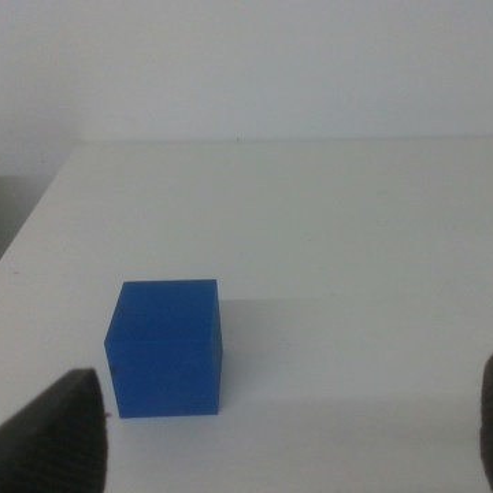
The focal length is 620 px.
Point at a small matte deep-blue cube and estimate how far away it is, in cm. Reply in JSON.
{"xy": [165, 347], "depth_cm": 30.0}
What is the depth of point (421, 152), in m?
0.601
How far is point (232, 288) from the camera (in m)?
0.420
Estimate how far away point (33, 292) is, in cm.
42.2
